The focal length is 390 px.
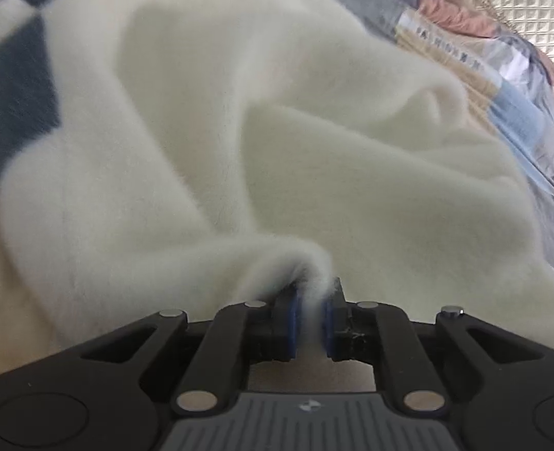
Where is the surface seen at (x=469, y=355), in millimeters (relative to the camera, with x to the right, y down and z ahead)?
(40, 29, 72)

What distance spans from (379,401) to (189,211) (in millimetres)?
107

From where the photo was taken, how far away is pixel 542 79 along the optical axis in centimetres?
79.7

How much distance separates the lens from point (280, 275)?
0.420 feet

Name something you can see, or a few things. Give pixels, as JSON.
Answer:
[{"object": "fluffy cream sweater", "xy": [260, 90]}]

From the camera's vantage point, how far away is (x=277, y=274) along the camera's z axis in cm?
12.8

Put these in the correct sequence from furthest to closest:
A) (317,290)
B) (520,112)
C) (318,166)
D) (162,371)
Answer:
(520,112), (318,166), (317,290), (162,371)

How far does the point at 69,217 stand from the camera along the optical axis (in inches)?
5.36

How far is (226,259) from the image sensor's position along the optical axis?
13.2 centimetres

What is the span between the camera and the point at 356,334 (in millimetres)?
100

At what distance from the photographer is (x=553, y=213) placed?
2.015 ft

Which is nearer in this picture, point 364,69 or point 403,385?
point 403,385

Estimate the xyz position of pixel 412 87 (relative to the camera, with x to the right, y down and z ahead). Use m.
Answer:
(0.101, -0.104, 0.267)

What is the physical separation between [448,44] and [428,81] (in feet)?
1.41

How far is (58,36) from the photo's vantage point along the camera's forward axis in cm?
16.4

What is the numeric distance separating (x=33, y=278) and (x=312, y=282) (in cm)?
11.4

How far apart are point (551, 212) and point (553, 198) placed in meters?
0.05
